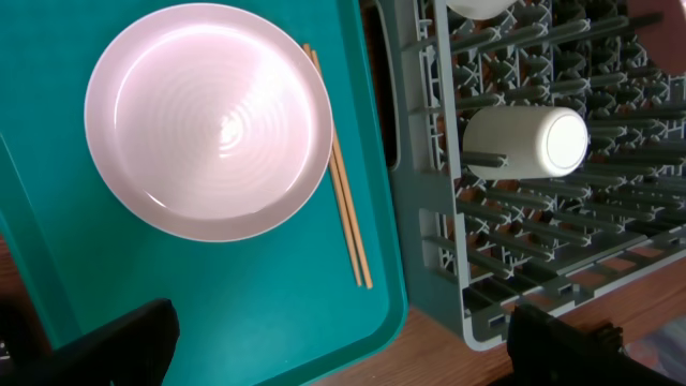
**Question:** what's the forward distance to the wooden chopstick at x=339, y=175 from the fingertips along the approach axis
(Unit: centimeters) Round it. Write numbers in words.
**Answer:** Twenty-four centimetres

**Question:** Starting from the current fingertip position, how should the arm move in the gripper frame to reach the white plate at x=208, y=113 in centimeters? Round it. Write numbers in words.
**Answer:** Left eleven centimetres, up one centimetre, forward twenty-two centimetres

